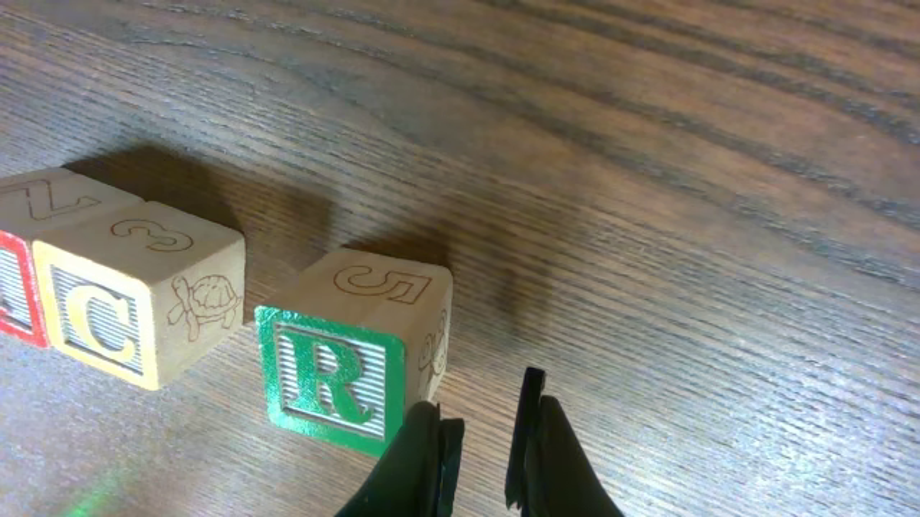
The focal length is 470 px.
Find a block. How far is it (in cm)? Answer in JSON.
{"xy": [355, 323], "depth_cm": 8.7}
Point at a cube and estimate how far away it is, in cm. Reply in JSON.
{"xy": [52, 198], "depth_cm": 11.0}
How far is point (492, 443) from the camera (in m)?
0.07
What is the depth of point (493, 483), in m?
0.06
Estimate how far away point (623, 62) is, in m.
0.08
